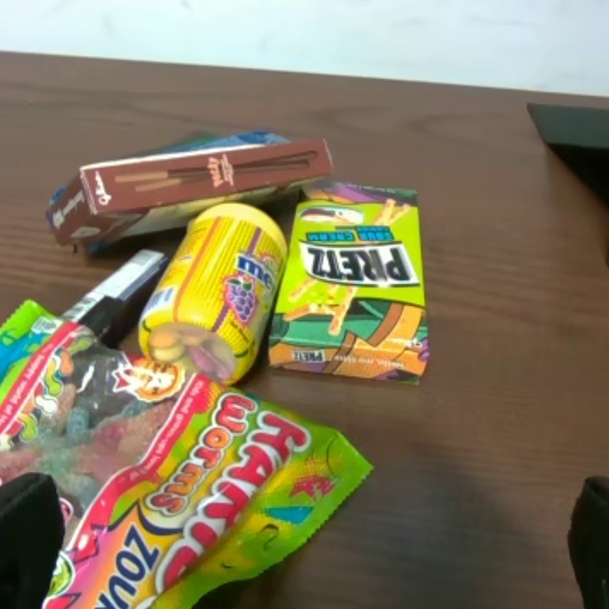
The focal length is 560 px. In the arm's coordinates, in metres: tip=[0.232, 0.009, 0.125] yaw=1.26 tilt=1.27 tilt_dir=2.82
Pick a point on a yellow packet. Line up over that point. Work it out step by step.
Yellow packet: at (214, 286)
Going straight down, the gripper lands: below the picture
Error right in the picture ~ -0.041 m
Error up in the picture ~ 0.143 m
Picture right, in the arm's axes = (cos(yaw), sin(yaw)) = (cos(1.26), sin(1.26)) = (0.306, 0.952)
Picture up, in the arm's axes = (-sin(yaw), cos(yaw)) = (-0.952, 0.306)
Move = error right * picture right + error up * picture up = -0.041 * (0.306, 0.952) + 0.143 * (-0.952, 0.306) = (-0.149, 0.005) m
New position = tip + move = (0.232, 0.009) + (-0.149, 0.005) = (0.083, 0.014) m
Length of the move = sqrt((-0.149)**2 + 0.005**2) = 0.149 m
Lined up already (within 0.02 m)? 0.149 >= 0.02, so no
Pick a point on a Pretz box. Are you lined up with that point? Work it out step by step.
Pretz box: at (358, 283)
Going straight down, the gripper lands: below the picture
Error right in the picture ~ 0.029 m
Error up in the picture ~ 0.181 m
Picture right, in the arm's axes = (cos(yaw), sin(yaw)) = (cos(1.26), sin(1.26)) = (0.306, 0.952)
Picture up, in the arm's axes = (-sin(yaw), cos(yaw)) = (-0.952, 0.306)
Move = error right * picture right + error up * picture up = 0.029 * (0.306, 0.952) + 0.181 * (-0.952, 0.306) = (-0.163, 0.083) m
New position = tip + move = (0.232, 0.009) + (-0.163, 0.083) = (0.069, 0.092) m
Length of the move = sqrt((-0.163)**2 + 0.083**2) = 0.183 m
Lined up (within 0.02 m)? 0.183 >= 0.02, so no
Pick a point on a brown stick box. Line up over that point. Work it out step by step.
Brown stick box: at (209, 178)
Going straight down, the gripper lands: below the picture
Error right in the picture ~ -0.051 m
Error up in the picture ~ 0.208 m
Picture right, in the arm's axes = (cos(yaw), sin(yaw)) = (cos(1.26), sin(1.26)) = (0.306, 0.952)
Picture up, in the arm's axes = (-sin(yaw), cos(yaw)) = (-0.952, 0.306)
Move = error right * picture right + error up * picture up = -0.051 * (0.306, 0.952) + 0.208 * (-0.952, 0.306) = (-0.214, 0.015) m
New position = tip + move = (0.232, 0.009) + (-0.214, 0.015) = (0.018, 0.024) m
Length of the move = sqrt((-0.214)**2 + 0.015**2) = 0.215 m
Lined up already (within 0.02 m)? 0.215 >= 0.02, so no
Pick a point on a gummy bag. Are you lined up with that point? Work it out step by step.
Gummy bag: at (103, 462)
Going straight down, the gripper lands: below the picture
Error right in the picture ~ -0.078 m
Error up in the picture ~ 0.072 m
Picture right, in the arm's axes = (cos(yaw), sin(yaw)) = (cos(1.26), sin(1.26)) = (0.306, 0.952)
Picture up, in the arm's axes = (-sin(yaw), cos(yaw)) = (-0.952, 0.306)
Move = error right * picture right + error up * picture up = -0.078 * (0.306, 0.952) + 0.072 * (-0.952, 0.306) = (-0.092, -0.052) m
New position = tip + move = (0.232, 0.009) + (-0.092, -0.052) = (0.140, -0.043) m
Length of the move = sqrt((-0.092)**2 + (-0.052)**2) = 0.106 m
Lined up (within 0.02 m)? 0.106 >= 0.02, so no
